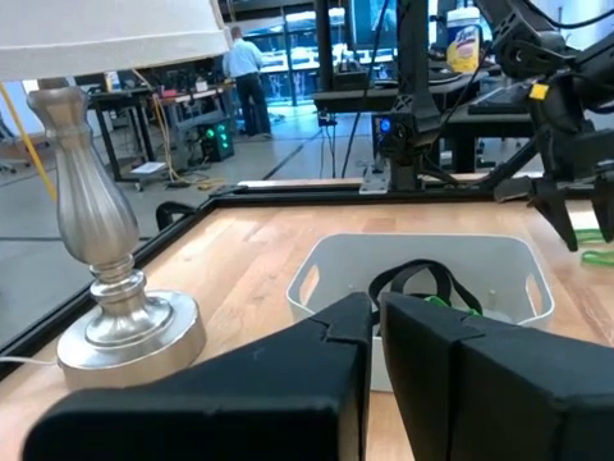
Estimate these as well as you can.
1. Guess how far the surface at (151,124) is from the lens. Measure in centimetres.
Close to 431.7 cm.
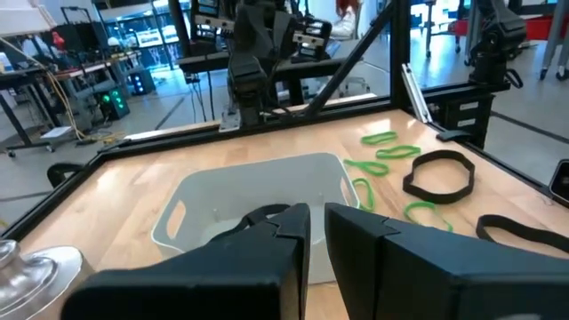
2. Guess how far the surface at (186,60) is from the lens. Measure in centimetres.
Close to 120.8 cm.
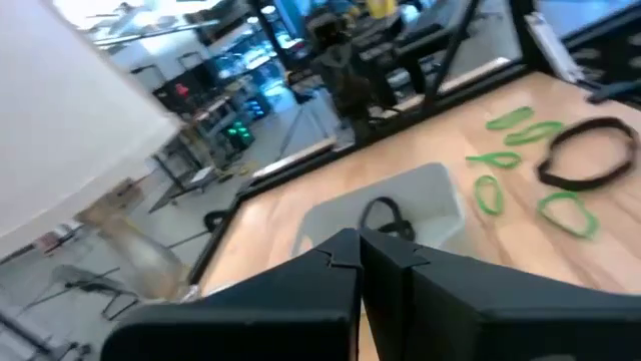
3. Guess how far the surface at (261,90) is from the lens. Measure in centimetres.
Close to 473.4 cm.
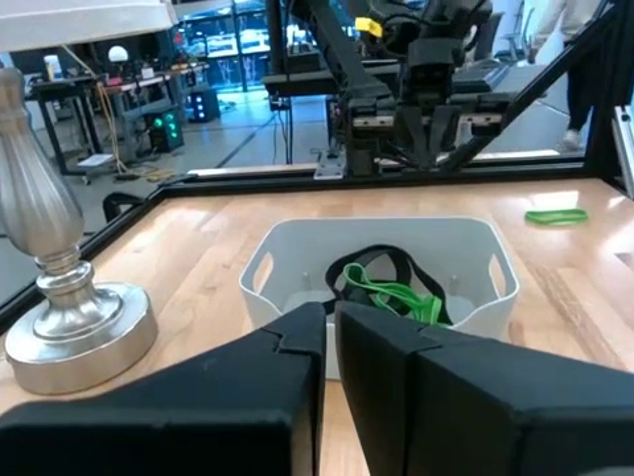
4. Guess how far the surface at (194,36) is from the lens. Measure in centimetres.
Close to 422.4 cm.
